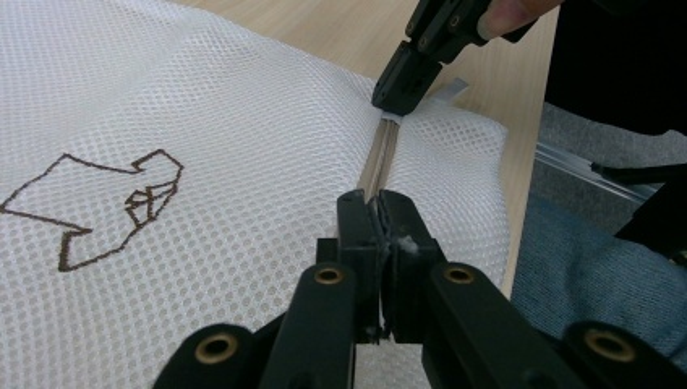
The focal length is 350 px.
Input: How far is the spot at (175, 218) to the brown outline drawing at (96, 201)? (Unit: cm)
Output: 4 cm
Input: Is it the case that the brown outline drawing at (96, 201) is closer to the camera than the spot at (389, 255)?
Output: No
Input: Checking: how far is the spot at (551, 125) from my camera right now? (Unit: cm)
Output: 134 cm
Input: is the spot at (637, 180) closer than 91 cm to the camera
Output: No
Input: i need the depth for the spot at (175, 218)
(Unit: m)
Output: 0.16 m
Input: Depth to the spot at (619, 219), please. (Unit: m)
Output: 1.13 m
